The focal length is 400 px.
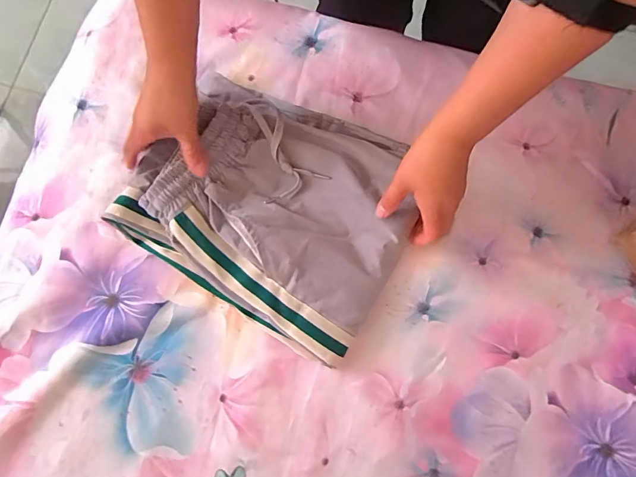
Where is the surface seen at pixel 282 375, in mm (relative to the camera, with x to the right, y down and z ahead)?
(-40, 156, 461)

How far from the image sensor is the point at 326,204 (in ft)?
1.551

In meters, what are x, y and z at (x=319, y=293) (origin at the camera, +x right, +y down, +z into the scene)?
(0.002, 0.060, 0.443)

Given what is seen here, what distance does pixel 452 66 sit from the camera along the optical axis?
0.537 metres

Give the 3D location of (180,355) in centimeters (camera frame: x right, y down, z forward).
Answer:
(-15.6, 13.3, 45.9)

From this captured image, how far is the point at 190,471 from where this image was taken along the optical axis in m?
0.435

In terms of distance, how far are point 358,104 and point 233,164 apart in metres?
0.181

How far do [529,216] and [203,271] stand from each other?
15.62 inches

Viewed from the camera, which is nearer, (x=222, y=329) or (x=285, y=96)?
(x=222, y=329)

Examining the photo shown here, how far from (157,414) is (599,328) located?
524 millimetres

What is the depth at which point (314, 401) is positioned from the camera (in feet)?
1.499

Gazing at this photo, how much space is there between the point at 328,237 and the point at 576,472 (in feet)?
1.268

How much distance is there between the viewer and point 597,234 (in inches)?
19.52

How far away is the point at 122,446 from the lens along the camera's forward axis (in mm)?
434

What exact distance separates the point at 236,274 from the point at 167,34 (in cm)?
24.5

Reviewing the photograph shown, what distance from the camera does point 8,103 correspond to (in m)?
1.107

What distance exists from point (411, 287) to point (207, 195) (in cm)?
26.1

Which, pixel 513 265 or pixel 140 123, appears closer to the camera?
pixel 140 123

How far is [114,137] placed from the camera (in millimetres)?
508

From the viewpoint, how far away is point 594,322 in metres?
0.486

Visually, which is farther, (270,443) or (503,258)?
(503,258)
